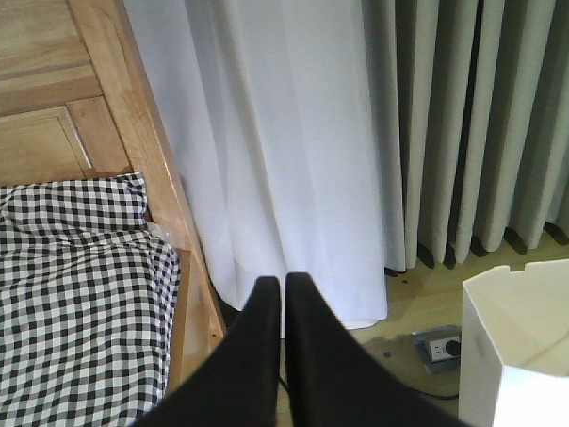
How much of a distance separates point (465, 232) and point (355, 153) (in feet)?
1.641

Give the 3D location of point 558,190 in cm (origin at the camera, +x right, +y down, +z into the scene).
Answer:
(76.4, -6.4, 132.7)

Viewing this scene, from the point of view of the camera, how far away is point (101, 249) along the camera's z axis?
76.5 cm

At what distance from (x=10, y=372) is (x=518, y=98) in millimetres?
1121

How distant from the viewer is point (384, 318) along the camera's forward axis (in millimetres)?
1212

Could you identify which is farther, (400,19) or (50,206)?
(400,19)

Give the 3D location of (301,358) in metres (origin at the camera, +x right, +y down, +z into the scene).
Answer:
(0.003, 0.026, 0.084)

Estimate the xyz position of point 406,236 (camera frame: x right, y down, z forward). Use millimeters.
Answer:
(332, 62, 1285)

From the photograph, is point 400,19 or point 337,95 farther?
point 400,19

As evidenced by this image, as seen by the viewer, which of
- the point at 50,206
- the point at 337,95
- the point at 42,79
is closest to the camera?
the point at 42,79

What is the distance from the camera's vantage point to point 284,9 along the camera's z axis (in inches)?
32.52

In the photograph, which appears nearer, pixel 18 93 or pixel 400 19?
pixel 18 93

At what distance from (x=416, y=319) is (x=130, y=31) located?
982 millimetres

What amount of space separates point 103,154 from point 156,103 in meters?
0.145

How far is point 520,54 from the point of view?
1.028 meters

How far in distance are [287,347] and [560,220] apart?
1.512 meters

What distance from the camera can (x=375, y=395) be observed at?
0.070 meters

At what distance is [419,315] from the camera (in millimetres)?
1277

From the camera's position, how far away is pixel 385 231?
1.259 meters

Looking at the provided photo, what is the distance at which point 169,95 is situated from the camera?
0.897 meters

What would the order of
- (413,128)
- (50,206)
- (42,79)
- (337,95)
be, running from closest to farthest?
(42,79), (50,206), (337,95), (413,128)

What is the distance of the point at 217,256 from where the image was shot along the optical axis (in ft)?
3.410

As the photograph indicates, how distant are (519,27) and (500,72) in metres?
0.115
